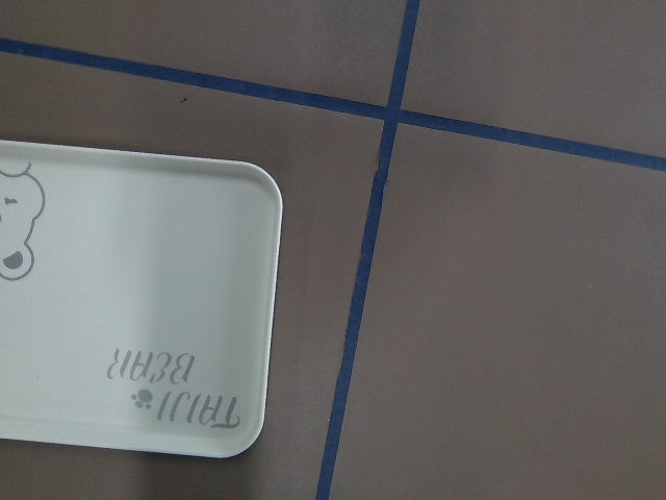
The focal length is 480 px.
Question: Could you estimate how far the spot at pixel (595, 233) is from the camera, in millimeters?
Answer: Maybe 378 millimeters.

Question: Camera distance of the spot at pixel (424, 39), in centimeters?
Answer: Roughly 37.2 centimeters from the viewpoint.

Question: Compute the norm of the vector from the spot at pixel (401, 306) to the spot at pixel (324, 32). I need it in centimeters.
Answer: About 22.0 centimeters, straight-line.

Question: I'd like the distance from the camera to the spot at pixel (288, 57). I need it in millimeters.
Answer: 371 millimeters from the camera.

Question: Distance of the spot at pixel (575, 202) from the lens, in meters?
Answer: Estimated at 0.377 meters.

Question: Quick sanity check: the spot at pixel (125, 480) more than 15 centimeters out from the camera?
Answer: Yes

